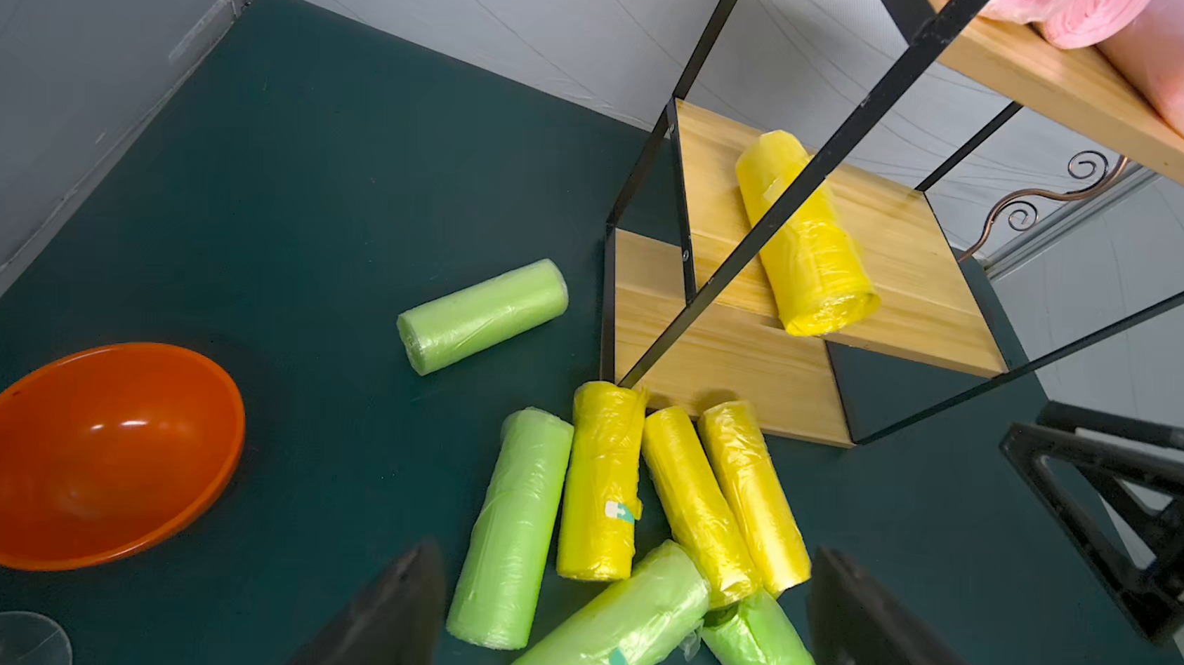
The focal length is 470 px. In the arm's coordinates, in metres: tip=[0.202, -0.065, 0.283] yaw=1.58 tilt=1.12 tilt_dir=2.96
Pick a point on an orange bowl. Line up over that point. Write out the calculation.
Orange bowl: pixel (99, 457)
Spot straight below the gripper: (478, 634)
Offset right in the image ≈ -0.222 m
Offset up in the image ≈ 0.077 m
Image right, in the arm's axes = (cos(yaw), sin(yaw)) = (cos(1.58), sin(1.58)) = (-0.009, 1.000)
Image up, in the arm's axes = (-sin(yaw), cos(yaw)) = (-1.000, -0.009)
Move = offset right * image right + offset up * image up = -0.222 * (-0.009, 1.000) + 0.077 * (-1.000, -0.009) = (-0.075, -0.223) m
Target = tip + move = (0.202, -0.065) + (-0.075, -0.223) = (0.127, -0.288) m
Length of the move = sqrt((-0.075)^2 + (-0.223)^2) = 0.235 m
Lined up already (within 0.02 m)? 0.235 >= 0.02, so no
